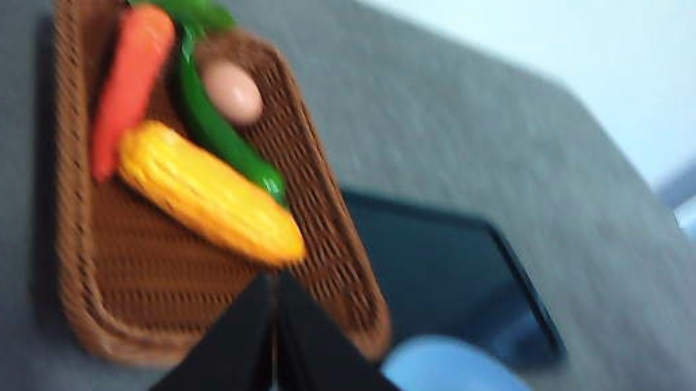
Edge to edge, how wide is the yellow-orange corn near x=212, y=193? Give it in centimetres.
Approximately 4.6 centimetres.
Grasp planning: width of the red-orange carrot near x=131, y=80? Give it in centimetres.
Approximately 3.1 centimetres.
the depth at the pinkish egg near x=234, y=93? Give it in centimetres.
Approximately 48.3 centimetres.
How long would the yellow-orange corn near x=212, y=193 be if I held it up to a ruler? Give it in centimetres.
Approximately 14.1 centimetres.
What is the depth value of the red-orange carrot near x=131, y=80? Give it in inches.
Approximately 16.3 inches.
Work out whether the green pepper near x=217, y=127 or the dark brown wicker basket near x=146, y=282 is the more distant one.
The green pepper.
